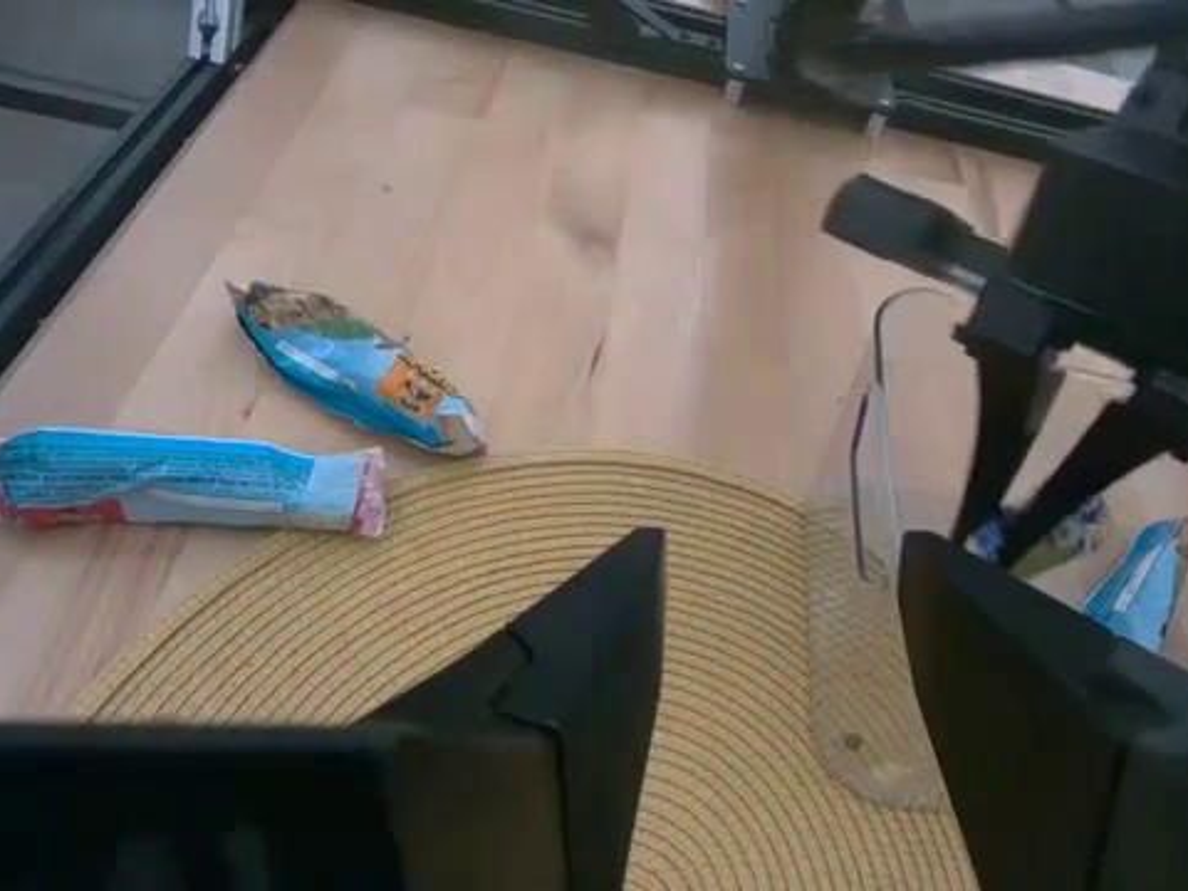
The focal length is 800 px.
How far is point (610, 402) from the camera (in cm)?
37.6
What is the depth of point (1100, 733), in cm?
6.3
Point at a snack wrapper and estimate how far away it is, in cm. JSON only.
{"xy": [332, 357], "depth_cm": 33.2}
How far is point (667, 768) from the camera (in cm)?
27.8
